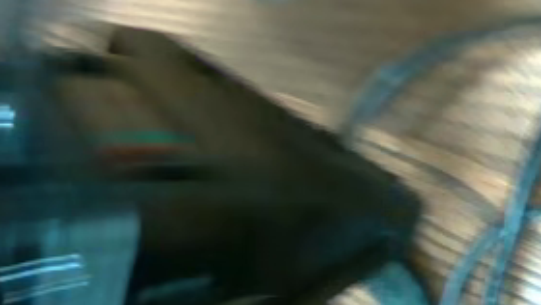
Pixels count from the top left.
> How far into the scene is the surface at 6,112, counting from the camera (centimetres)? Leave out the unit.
9.7
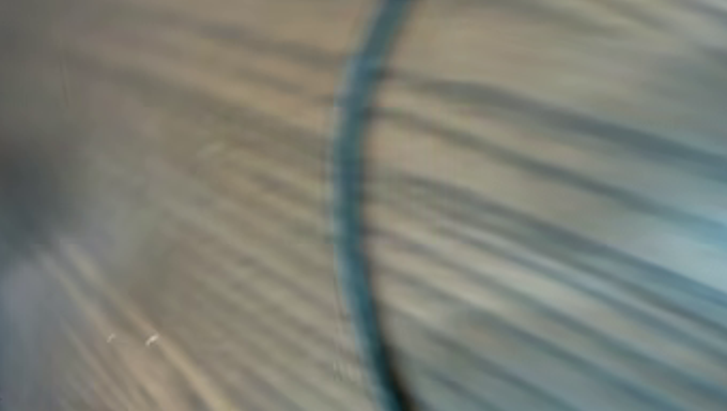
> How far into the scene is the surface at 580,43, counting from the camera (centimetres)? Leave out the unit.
12.1
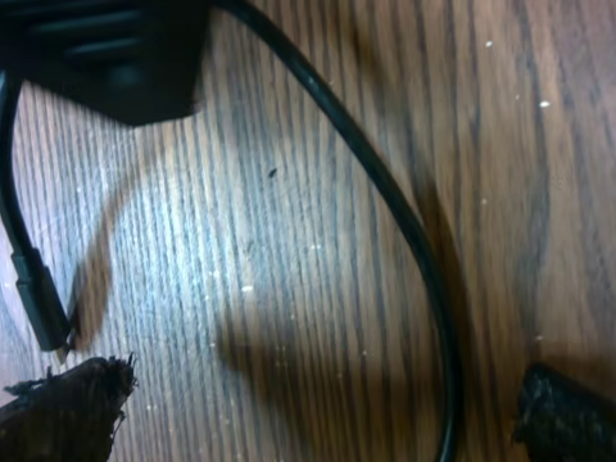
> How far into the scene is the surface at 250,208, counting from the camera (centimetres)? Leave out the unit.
11.7
